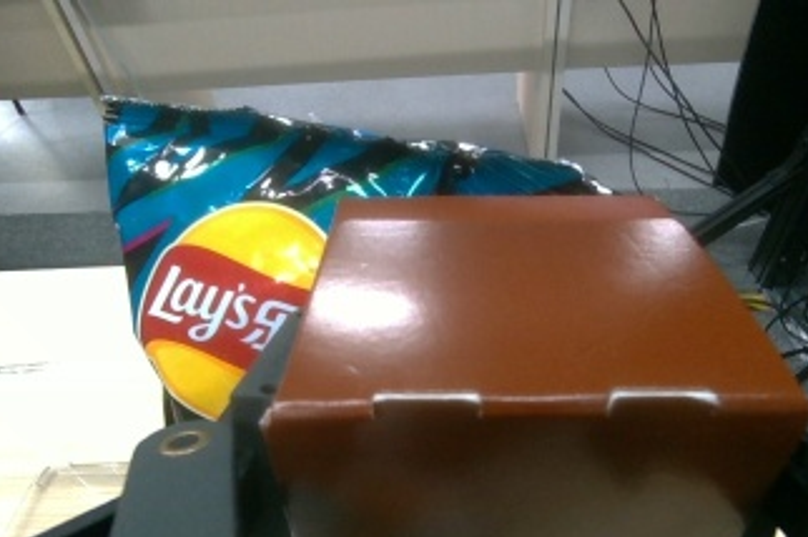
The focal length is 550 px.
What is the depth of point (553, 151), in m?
1.527
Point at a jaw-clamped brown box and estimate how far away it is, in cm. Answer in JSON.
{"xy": [528, 377], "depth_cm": 6.4}
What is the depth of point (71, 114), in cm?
211.7
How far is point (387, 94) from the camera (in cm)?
207.7
